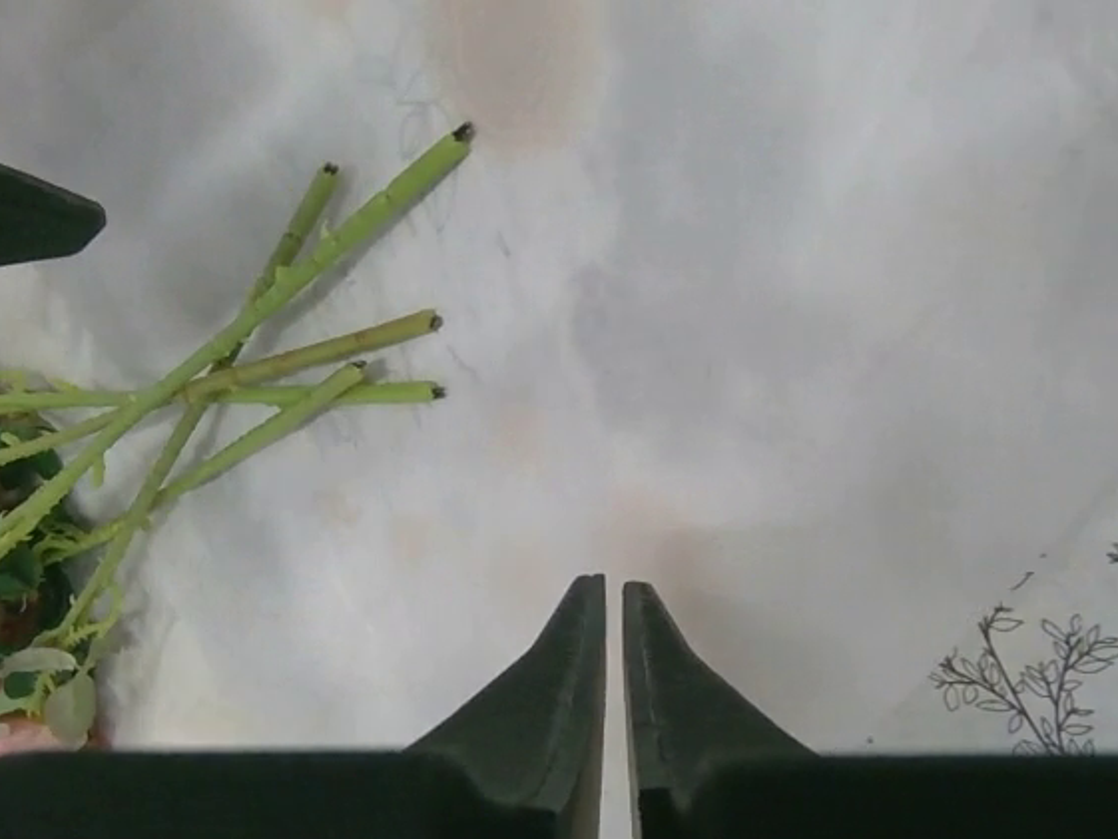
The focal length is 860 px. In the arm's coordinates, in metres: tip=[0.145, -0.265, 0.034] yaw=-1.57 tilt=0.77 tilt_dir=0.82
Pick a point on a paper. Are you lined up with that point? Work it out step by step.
Paper: at (836, 254)
Spot straight below the gripper: (706, 536)
Gap right in the image ≈ 0.024 m
Gap up in the image ≈ 0.057 m
Image right, in the arm's axes = (cos(yaw), sin(yaw)) = (cos(-1.57), sin(-1.57)) = (0.001, -1.000)
Image up, in the arm's axes = (-sin(yaw), cos(yaw)) = (1.000, 0.001)
Move = gap right × image right + gap up × image up = 0.024 × (0.001, -1.000) + 0.057 × (1.000, 0.001) = (0.057, -0.024) m
Target = tip + move = (0.145, -0.265) + (0.057, -0.024) = (0.202, -0.289) m
Distance to move = √(0.057² + (-0.024)²) = 0.062 m
Lined up (within 0.02 m)? 0.062 ≥ 0.02, so no
